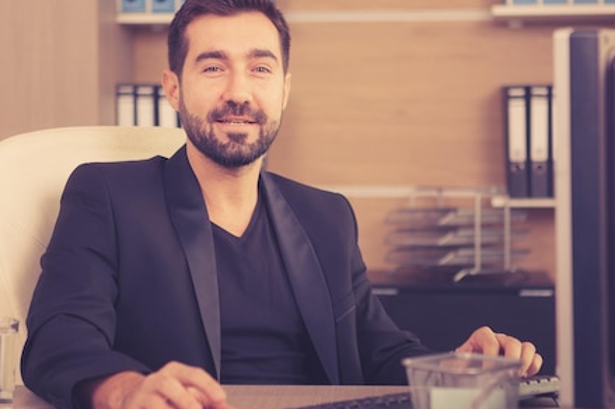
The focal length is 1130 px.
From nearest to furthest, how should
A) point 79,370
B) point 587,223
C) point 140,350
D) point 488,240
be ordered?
point 587,223, point 79,370, point 140,350, point 488,240

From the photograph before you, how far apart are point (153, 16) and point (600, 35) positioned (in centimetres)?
245

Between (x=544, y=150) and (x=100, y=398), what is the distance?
7.07 ft

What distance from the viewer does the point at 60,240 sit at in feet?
5.47

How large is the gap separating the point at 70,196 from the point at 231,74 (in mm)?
346

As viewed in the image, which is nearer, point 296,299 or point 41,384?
point 41,384

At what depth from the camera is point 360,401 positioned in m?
1.22

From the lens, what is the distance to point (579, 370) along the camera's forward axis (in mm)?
1009

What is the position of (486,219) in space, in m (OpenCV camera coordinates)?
(0.51, 0.04, 3.21)

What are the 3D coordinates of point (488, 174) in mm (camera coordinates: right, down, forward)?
(553, -92, 3464)

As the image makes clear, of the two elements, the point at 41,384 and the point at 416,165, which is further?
the point at 416,165

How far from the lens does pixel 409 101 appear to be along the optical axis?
349cm

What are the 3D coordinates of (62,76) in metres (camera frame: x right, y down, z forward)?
(-0.69, -0.36, 3.20)

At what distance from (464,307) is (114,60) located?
125cm

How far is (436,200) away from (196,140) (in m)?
1.69

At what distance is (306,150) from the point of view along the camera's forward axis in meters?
3.50

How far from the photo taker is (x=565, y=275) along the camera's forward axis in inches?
39.8

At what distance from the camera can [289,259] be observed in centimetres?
183

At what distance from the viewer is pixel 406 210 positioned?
130 inches

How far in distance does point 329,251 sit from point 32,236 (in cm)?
49

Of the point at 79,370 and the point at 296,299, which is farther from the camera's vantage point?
the point at 296,299

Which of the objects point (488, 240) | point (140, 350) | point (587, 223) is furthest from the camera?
point (488, 240)

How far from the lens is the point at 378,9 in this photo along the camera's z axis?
349 centimetres
